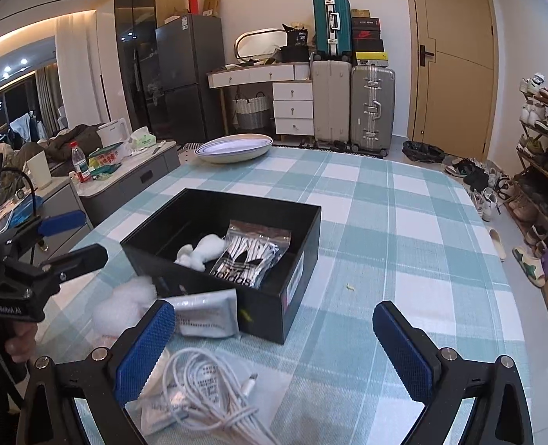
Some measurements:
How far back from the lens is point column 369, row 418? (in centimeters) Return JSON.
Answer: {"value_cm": 13}
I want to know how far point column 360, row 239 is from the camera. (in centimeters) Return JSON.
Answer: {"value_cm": 31}
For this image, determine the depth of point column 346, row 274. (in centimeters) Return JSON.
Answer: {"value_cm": 26}
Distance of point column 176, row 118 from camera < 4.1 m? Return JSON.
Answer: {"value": true}
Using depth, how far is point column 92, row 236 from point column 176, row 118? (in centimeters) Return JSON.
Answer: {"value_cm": 235}
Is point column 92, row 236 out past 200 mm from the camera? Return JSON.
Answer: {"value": true}
